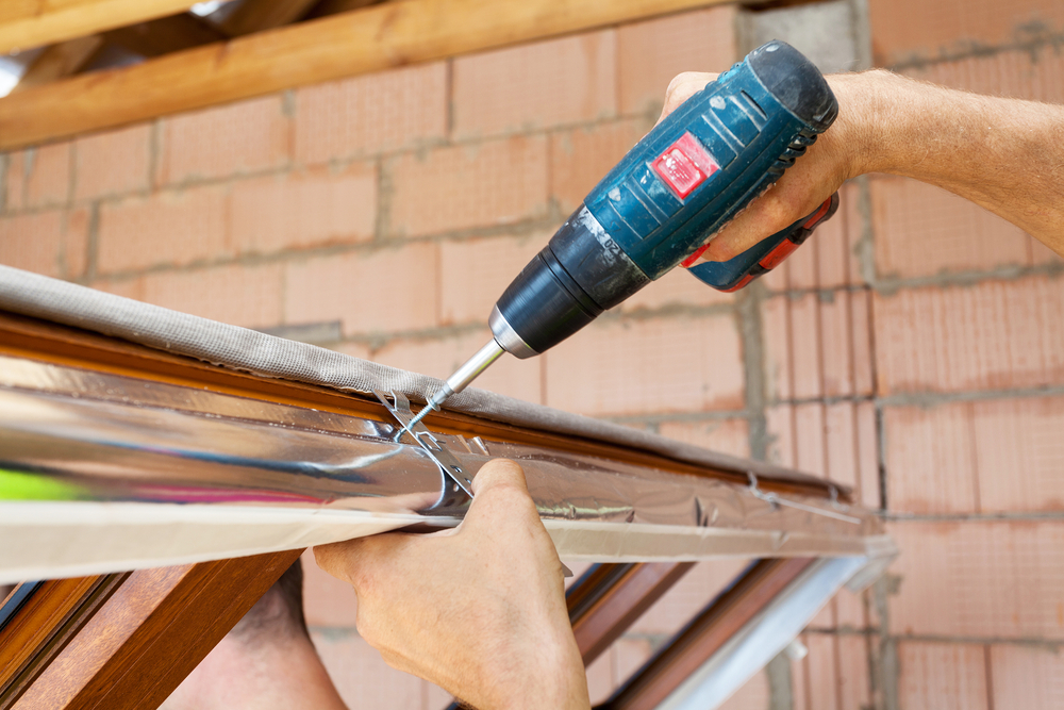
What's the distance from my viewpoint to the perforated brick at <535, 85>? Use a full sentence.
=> The estimated depth of the perforated brick at <535, 85> from the camera is 2.29 metres.
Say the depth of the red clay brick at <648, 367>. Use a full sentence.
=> The red clay brick at <648, 367> sits 2.13 metres from the camera.
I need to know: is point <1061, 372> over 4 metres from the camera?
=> nope
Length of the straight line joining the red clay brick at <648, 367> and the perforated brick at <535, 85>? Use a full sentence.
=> A string stretched from the red clay brick at <648, 367> to the perforated brick at <535, 85> would measure 0.62 metres.
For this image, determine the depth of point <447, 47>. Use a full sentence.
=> The camera is separated from point <447, 47> by 2.36 metres.
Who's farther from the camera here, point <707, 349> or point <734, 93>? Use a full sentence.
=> Of point <707, 349> and point <734, 93>, the one with the larger depth is point <707, 349>.
